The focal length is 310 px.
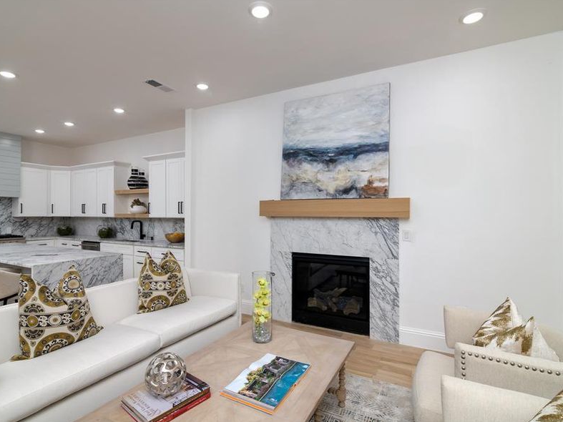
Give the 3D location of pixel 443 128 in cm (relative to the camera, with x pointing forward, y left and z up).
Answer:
(309, -157, 80)

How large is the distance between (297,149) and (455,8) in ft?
6.17

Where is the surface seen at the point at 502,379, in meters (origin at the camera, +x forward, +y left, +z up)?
(1.33, -0.91, -0.70)

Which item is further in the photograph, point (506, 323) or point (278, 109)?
point (278, 109)

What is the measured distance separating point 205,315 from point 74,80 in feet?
9.85

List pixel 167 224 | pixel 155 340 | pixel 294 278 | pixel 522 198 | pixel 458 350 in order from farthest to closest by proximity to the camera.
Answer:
pixel 167 224 → pixel 294 278 → pixel 522 198 → pixel 155 340 → pixel 458 350

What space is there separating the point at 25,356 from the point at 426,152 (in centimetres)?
357

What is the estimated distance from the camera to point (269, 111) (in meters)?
3.93

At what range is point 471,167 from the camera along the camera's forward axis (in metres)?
2.98

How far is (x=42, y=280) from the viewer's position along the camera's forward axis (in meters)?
2.77

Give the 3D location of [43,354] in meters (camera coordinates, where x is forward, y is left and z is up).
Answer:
(1.82, 1.44, -0.87)

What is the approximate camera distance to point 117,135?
5859 millimetres

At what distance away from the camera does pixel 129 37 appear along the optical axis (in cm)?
258

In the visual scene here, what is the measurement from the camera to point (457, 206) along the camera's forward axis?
119 inches

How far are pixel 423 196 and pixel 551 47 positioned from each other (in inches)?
61.9

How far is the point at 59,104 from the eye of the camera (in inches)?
162

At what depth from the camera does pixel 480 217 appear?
2.95 metres

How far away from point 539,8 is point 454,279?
2258mm

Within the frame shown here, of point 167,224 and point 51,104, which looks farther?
point 167,224

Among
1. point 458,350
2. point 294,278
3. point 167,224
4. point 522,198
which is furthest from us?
point 167,224

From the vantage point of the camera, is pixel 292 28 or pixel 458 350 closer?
pixel 458 350

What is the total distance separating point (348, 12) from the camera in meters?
2.36

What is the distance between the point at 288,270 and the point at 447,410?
2.75 m
